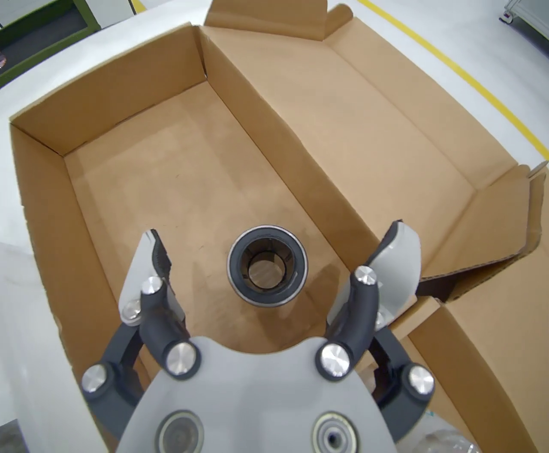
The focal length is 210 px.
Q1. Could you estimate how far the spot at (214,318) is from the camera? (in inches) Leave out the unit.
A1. 7.3

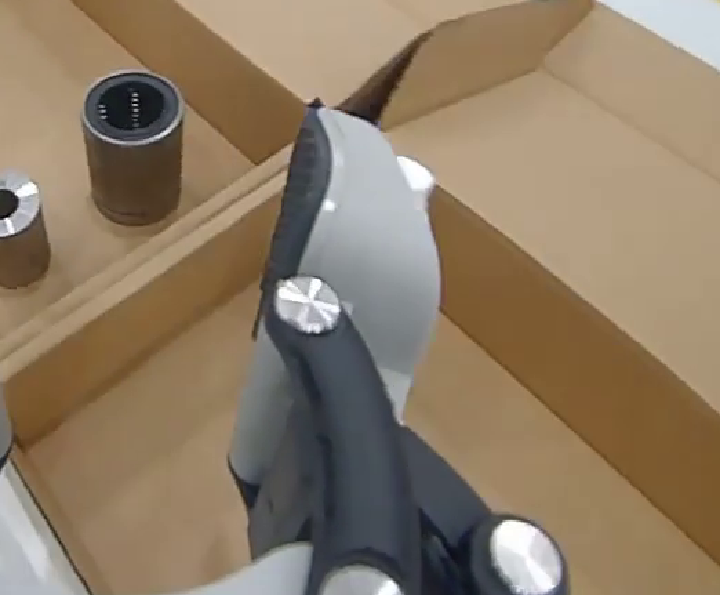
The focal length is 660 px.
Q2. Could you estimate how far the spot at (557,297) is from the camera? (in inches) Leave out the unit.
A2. 12.5

